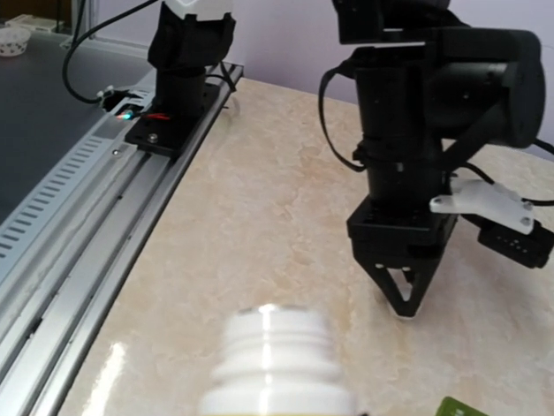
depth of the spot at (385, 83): 28.0 cm
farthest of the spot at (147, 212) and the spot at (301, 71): the spot at (301, 71)
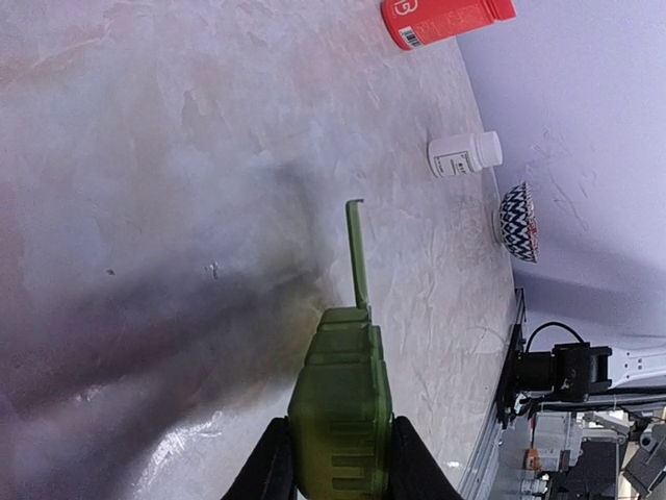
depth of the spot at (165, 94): 10.8 cm
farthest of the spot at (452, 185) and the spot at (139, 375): the spot at (452, 185)
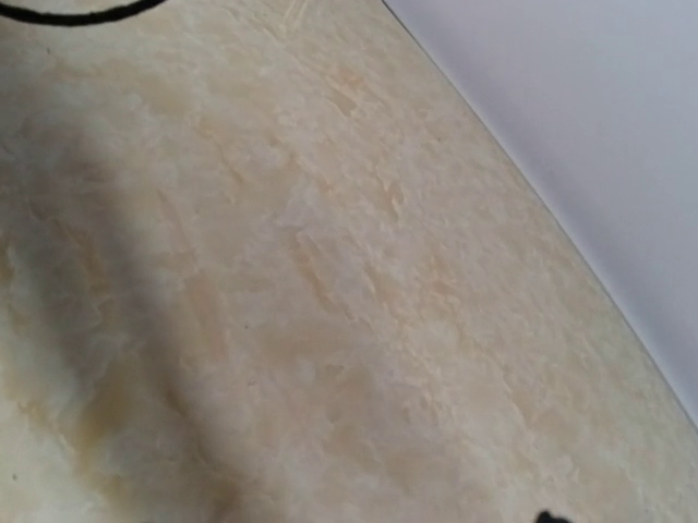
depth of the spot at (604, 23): 52.8 cm
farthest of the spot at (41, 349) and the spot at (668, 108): the spot at (668, 108)
